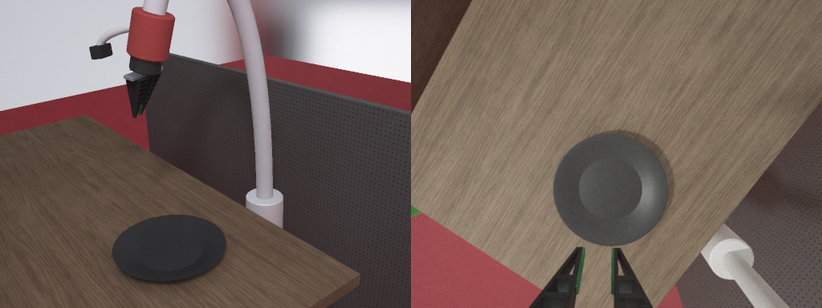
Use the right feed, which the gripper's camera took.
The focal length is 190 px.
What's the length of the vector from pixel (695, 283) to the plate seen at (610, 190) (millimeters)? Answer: 622 mm.
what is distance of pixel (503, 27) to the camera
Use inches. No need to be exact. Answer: 15 in.
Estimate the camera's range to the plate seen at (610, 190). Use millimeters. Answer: 397 mm.
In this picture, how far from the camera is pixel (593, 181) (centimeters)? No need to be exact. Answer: 40 cm.
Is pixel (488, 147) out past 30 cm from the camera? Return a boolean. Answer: True
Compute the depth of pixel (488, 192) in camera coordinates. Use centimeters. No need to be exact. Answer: 41 cm.
